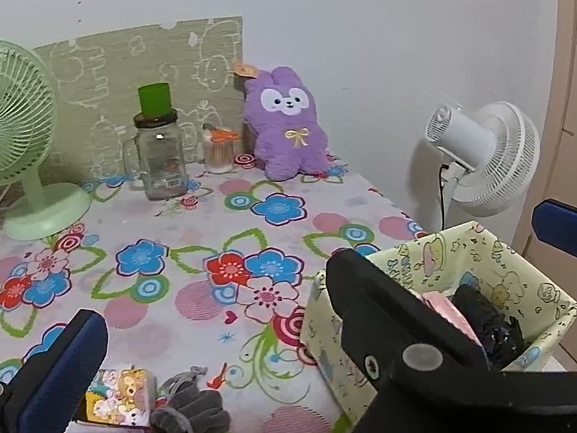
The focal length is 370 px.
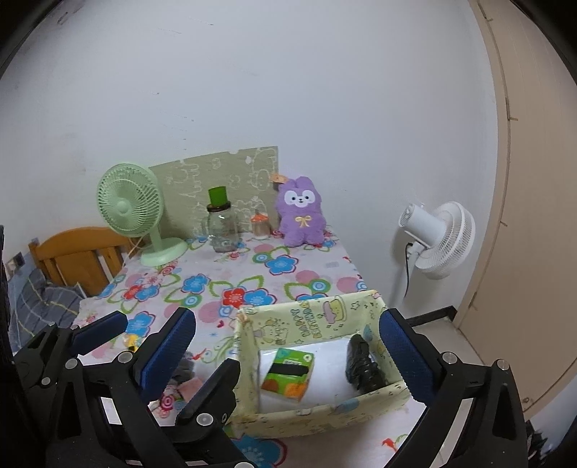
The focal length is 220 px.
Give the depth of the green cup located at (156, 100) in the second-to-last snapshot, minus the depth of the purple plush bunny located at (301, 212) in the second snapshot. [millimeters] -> -84 millimeters.
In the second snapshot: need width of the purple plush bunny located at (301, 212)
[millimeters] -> Around 127 millimeters.
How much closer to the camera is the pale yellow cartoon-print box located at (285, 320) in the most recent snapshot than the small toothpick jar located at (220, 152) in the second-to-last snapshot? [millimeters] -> 381 millimeters.
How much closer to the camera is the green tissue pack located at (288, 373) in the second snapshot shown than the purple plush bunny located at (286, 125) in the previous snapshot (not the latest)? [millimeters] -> 382 millimeters.
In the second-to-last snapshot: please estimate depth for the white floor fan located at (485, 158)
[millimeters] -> Around 728 millimeters.
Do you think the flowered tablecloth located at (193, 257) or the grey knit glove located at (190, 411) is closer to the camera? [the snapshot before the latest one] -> The grey knit glove.
